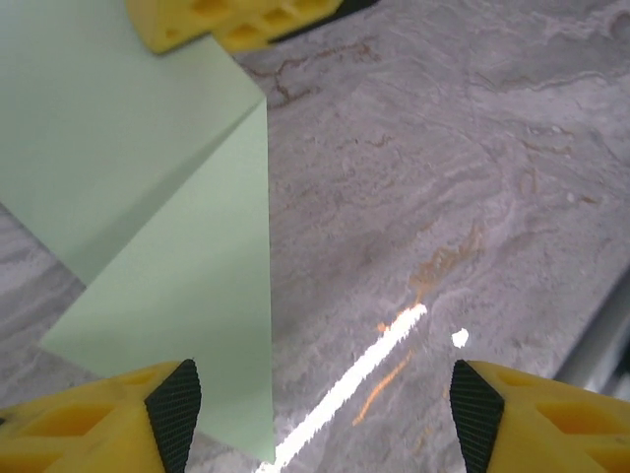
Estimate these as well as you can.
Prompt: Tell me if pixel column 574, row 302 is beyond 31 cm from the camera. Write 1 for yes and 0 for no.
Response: 0

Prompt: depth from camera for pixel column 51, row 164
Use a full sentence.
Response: Measured from the camera, pixel column 51, row 164 is 13.6 cm away.

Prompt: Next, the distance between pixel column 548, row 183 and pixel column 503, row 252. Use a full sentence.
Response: The distance separating pixel column 548, row 183 and pixel column 503, row 252 is roughly 5.3 cm.

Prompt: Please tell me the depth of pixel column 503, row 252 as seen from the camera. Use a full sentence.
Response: The camera sees pixel column 503, row 252 at a depth of 20.1 cm.

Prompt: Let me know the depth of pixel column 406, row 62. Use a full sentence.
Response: The camera sees pixel column 406, row 62 at a depth of 20.2 cm.

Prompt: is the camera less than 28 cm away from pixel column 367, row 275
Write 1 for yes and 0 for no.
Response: 1

